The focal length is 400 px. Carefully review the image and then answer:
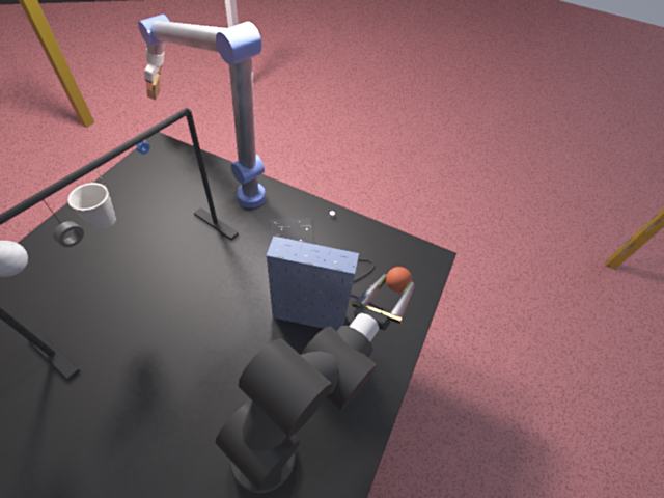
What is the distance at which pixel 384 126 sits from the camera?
8.632 feet

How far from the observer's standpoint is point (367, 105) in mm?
2755

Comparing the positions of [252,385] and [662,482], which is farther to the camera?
[662,482]

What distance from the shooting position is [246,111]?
100.9 centimetres

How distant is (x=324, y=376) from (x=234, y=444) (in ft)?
0.665

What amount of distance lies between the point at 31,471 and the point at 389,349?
817 millimetres

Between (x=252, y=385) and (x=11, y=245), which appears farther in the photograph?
(x=11, y=245)

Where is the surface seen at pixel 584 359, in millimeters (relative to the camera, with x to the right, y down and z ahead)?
(1098, 480, 1750)

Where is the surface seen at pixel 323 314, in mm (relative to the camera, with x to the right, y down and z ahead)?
(-22, 163, 999)

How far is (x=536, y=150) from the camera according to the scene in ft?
8.504

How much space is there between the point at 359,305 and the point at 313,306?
0.161 meters

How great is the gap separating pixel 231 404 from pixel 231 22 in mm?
2234

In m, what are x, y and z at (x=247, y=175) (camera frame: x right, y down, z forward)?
(-0.248, -0.214, 1.179)

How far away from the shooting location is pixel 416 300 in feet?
3.711

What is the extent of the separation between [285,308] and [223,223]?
381 millimetres

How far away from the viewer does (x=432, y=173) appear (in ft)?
7.841

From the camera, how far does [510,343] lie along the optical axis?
69.64 inches

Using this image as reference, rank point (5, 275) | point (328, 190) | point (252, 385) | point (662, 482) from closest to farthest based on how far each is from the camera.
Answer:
point (252, 385), point (5, 275), point (662, 482), point (328, 190)

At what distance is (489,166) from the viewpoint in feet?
8.093

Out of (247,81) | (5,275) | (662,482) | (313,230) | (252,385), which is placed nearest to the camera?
(252,385)

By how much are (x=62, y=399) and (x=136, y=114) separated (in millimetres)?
2087

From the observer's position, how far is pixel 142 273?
1119 millimetres

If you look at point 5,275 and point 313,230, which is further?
point 313,230
